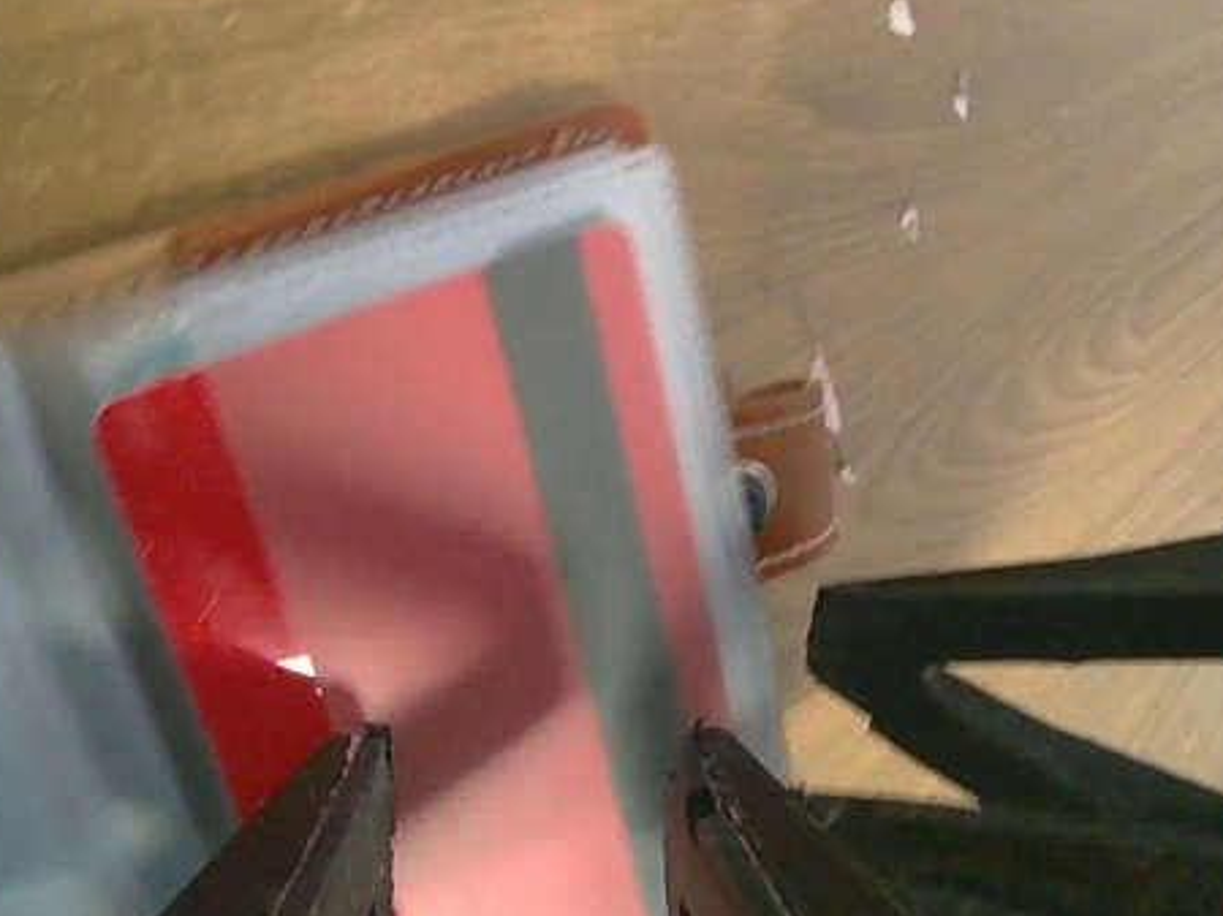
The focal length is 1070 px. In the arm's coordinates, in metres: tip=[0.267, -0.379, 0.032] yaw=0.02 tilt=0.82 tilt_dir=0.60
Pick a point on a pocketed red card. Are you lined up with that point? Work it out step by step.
Pocketed red card: pixel (406, 515)
Spot straight below the gripper: (469, 773)
Error right in the picture ~ -0.007 m
Error up in the picture ~ 0.025 m
Picture right, in the arm's axes = (cos(yaw), sin(yaw)) = (cos(0.02), sin(0.02)) = (1.000, 0.020)
Picture up, in the arm's axes = (-sin(yaw), cos(yaw)) = (-0.020, 1.000)
Move = error right * picture right + error up * picture up = -0.007 * (1.000, 0.020) + 0.025 * (-0.020, 1.000) = (-0.007, 0.025) m
New position = tip + move = (0.267, -0.379) + (-0.007, 0.025) = (0.260, -0.354) m
Length of the move = sqrt((-0.007)**2 + 0.025**2) = 0.026 m
Lined up (within 0.02 m)? 0.026 >= 0.02, so no
